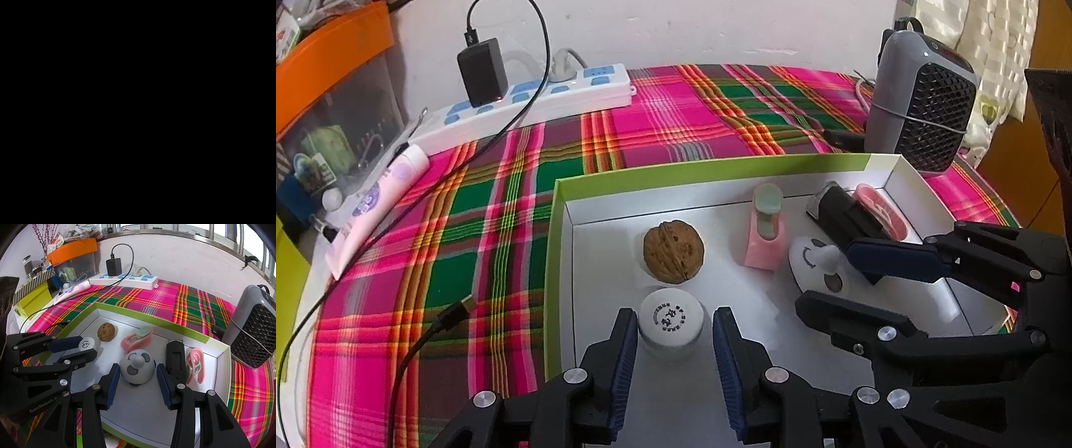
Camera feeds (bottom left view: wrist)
Which one is less deep in the scene, the point at (189, 414) or the grey panda-faced toy at (137, 368)? The point at (189, 414).
Tell me if the point at (189, 395) is beyond 14 cm from the camera. No.
How far is the point at (107, 296) from me, looking through this camera in centimetres? 27.0 cm.
What is the distance between the camera and the point at (124, 415) in centimetres? 9.8 cm.
What's the range from the camera to the point at (131, 408) in centimetres? 10.4 cm.
At what distance from the camera does the point at (155, 330) appear in centimetres? 16.3 cm.
Depth estimate for the point at (184, 307), please. Use centimetres. 22.7 cm.
